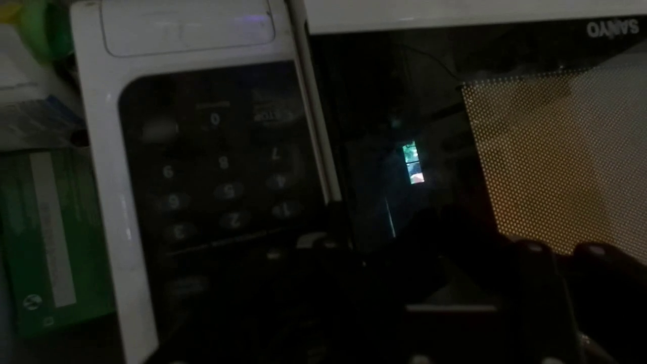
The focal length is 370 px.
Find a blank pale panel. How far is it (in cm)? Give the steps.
Position in the image: (186, 28)
Edge pixels: (102, 28), (273, 28)
Apparent size = 273 − 102 = 171 px
True size ≈ 7.4 cm
Distance = focal length × true size / apparent size = 370 × 7.4 / 171 = 16.0 cm
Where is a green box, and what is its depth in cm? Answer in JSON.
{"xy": [66, 253], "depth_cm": 28.8}
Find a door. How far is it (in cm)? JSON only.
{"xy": [384, 100], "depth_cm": 17.5}
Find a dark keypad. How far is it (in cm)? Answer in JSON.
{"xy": [217, 147], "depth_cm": 16.3}
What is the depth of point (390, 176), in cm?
17.0
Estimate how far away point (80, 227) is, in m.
0.29
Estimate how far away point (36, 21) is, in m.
0.17
